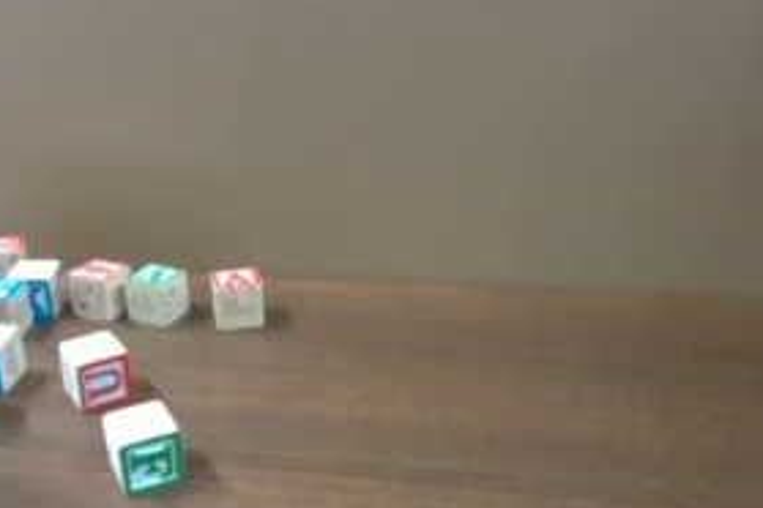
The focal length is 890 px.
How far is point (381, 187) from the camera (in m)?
0.612
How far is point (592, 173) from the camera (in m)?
0.589
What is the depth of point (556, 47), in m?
0.557
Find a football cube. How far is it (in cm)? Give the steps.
Location: (91, 353)
Opposite edges: (63, 380), (129, 364)
Apparent size = sqrt((129 - 63)^2 + (380 - 364)^2) = 68 px
Actual size ≈ 3.6 cm
Distance = focal length * actual size / apparent size = 890 * 3.6 / 68 = 47.1 cm
